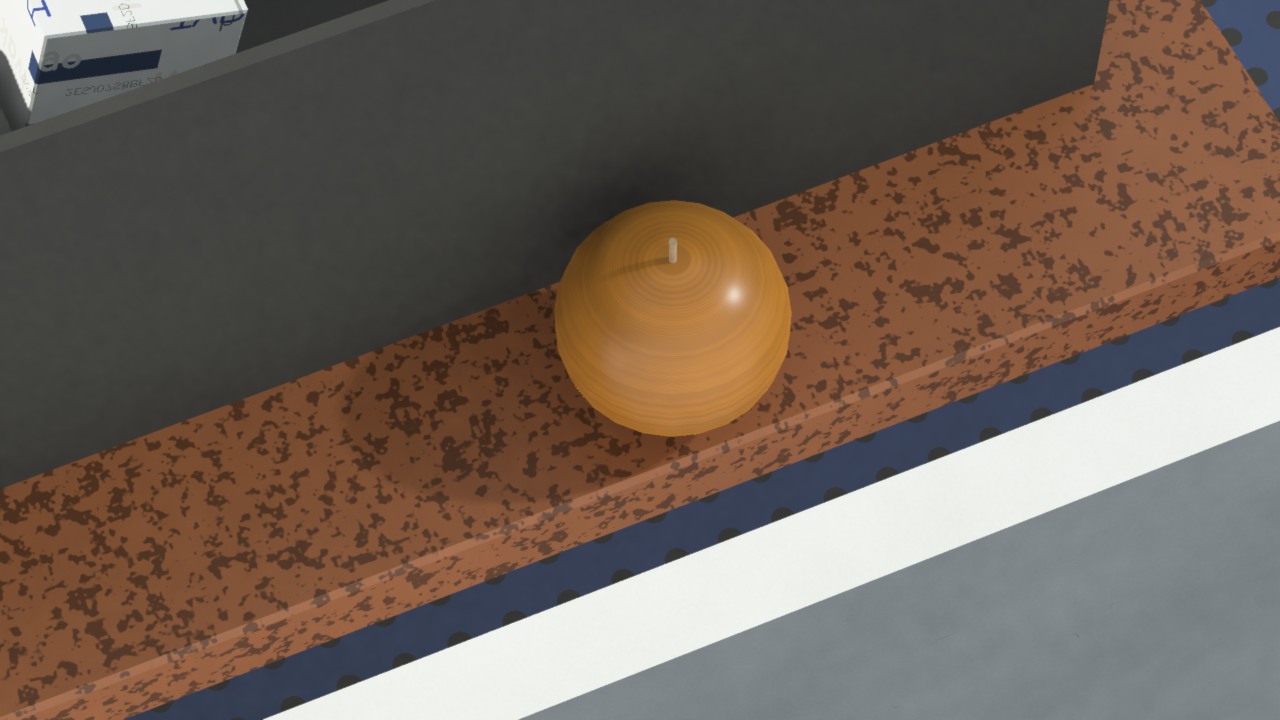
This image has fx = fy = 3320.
[request] How far does the spot at pixel column 549, row 53 lie from the point of view of this shot? No need to be exact.
[reply] 987 mm
[request] What is the direct line distance between the spot at pixel column 897, row 465 and the spot at pixel column 549, row 53? No need to be exact.
[reply] 826 mm
[request] Let me know how far beyond the spot at pixel column 751, row 202 the spot at pixel column 897, row 465 sits along the viewing direction. No need to be exact.
[reply] 678 mm
